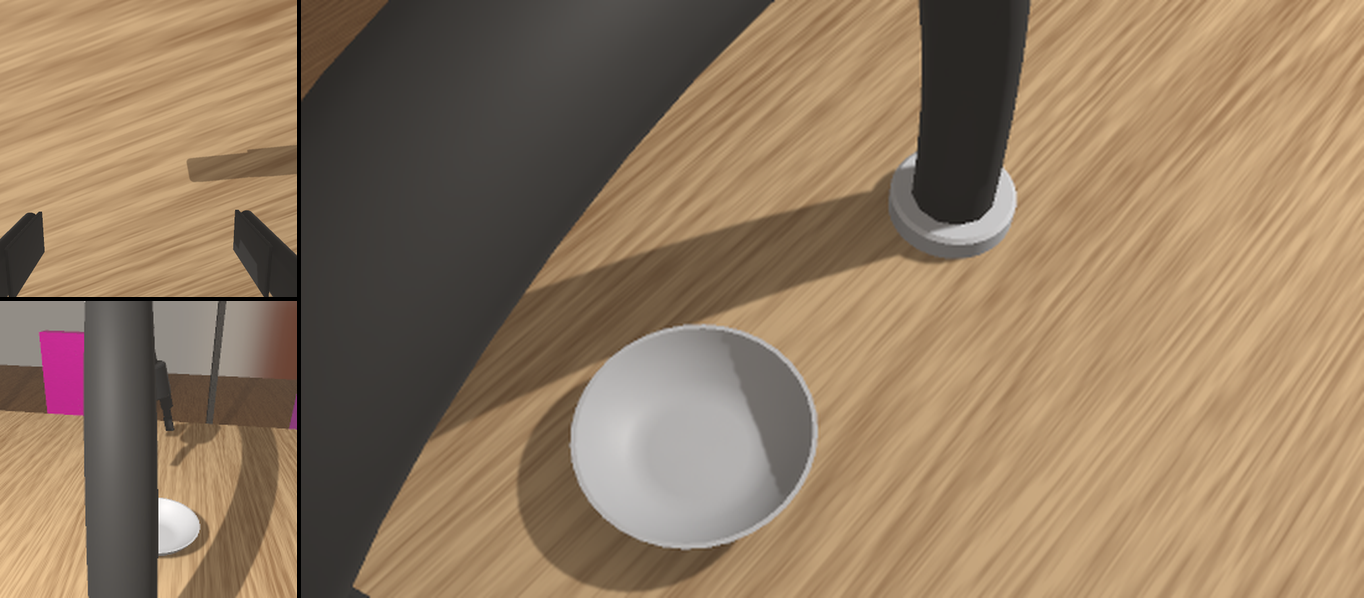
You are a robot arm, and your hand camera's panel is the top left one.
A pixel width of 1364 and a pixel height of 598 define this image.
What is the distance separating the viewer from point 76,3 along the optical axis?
0.164 meters

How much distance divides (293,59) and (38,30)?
16.8 cm

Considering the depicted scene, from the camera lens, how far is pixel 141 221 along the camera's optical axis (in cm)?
22.5

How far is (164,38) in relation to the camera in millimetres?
178

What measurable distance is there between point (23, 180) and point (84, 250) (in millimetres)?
76

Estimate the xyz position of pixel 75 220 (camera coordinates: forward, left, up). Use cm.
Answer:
(21.6, 5.7, -5.6)

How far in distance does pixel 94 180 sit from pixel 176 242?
9.0 centimetres

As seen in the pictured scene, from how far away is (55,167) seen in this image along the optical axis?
19.8 centimetres

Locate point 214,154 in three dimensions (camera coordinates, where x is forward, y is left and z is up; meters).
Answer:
(0.213, -0.050, -0.004)

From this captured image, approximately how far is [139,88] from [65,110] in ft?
0.168

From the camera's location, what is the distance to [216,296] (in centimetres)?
26.7

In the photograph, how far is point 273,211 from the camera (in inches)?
9.47

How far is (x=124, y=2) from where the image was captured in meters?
0.168

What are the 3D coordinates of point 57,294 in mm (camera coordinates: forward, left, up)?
(239, 78, -125)

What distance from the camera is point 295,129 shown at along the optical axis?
8.47 inches

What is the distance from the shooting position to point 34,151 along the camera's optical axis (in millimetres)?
192

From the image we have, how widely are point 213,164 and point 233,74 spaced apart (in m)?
0.068
